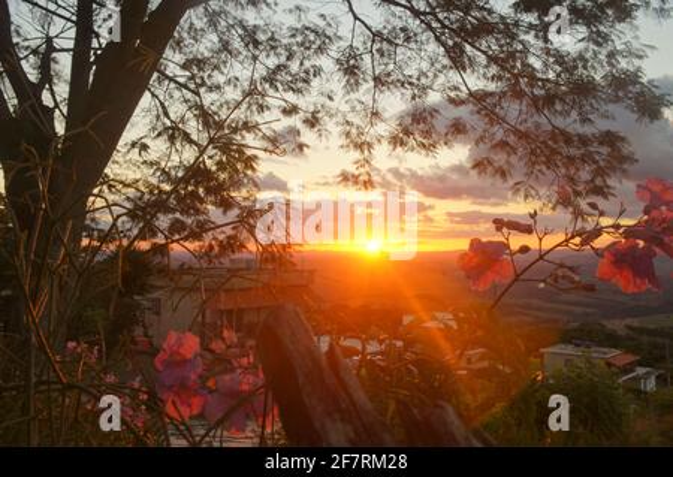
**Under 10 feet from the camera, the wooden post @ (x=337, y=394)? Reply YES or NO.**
YES

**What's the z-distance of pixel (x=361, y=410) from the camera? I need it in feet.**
Looks like 6.8 feet.

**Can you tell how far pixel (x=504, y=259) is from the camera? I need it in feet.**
I'd say 9.0 feet.

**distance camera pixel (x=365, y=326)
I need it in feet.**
Depth: 8.2 feet.

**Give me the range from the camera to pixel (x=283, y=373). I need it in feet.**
It's 6.9 feet away.

